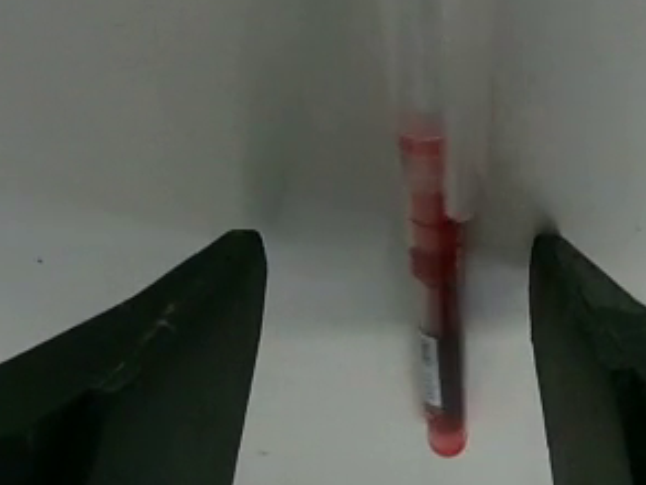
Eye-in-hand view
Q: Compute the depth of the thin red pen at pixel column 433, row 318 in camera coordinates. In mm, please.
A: 166 millimeters
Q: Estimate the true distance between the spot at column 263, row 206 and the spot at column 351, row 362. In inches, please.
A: 2 inches
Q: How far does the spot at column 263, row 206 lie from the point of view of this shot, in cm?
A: 15 centimeters
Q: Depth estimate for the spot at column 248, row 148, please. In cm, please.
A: 14 centimeters
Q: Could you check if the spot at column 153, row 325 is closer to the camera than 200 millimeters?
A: Yes
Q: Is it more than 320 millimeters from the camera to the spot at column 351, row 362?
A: No
